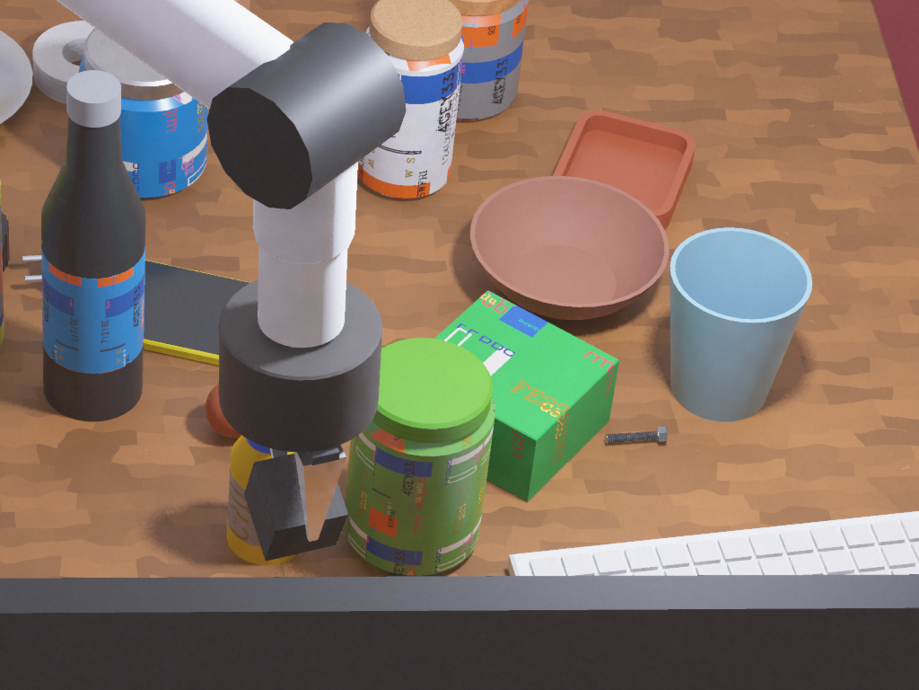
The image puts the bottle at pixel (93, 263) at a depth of 6 feet.
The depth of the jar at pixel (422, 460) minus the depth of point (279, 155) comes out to 1 foot.
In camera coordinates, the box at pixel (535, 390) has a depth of 6 feet.
